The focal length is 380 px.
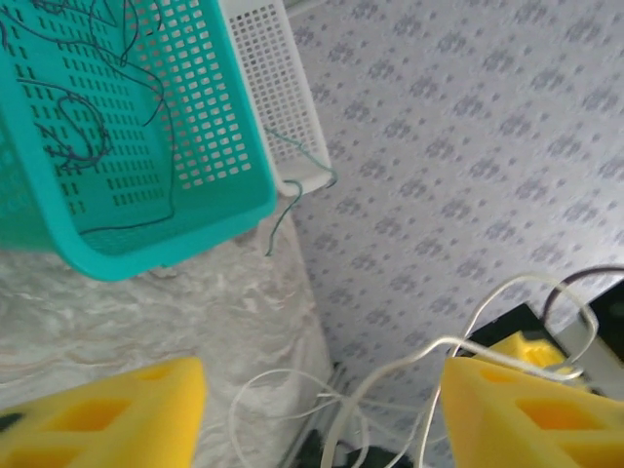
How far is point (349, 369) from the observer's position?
31.41 inches

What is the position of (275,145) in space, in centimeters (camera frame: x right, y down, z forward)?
(-7.1, -15.2, 65.3)

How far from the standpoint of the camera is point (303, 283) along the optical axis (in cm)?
69.9

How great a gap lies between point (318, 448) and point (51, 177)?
20.80 inches

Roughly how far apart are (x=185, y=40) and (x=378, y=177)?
0.443 metres

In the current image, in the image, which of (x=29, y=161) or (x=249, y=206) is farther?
(x=249, y=206)

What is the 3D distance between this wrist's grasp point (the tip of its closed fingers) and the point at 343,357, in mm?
741

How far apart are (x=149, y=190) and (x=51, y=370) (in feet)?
0.604

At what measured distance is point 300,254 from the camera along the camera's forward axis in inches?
28.46

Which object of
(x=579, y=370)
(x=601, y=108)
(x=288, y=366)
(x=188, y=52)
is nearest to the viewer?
(x=579, y=370)

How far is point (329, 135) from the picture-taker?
757 millimetres

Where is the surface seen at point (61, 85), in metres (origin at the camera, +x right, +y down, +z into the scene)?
(-0.208, -0.122, 0.309)

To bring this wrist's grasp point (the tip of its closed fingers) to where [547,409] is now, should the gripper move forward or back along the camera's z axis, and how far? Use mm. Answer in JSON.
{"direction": "back", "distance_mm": 22}

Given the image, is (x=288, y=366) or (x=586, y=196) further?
(x=586, y=196)

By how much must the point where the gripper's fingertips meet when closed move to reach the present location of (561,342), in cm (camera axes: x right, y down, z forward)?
(15.4, 3.4, 14.8)

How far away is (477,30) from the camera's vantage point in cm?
66.0

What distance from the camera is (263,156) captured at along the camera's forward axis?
401 millimetres

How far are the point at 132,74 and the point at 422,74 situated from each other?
0.506 m

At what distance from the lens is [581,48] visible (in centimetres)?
61.9

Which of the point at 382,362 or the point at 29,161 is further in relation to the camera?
the point at 382,362

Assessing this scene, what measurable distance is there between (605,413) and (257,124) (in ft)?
1.282

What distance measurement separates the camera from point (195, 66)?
0.388m

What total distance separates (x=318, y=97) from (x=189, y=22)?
40.0 cm

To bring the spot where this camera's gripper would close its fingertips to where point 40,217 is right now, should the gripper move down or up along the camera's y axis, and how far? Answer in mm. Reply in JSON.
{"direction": "up", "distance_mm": 42}

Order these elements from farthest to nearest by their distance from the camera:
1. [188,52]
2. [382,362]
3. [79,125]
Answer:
[382,362]
[188,52]
[79,125]

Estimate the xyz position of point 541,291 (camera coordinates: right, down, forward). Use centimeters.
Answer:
(40.3, 10.1, 68.1)

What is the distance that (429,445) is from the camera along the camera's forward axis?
2.394 feet
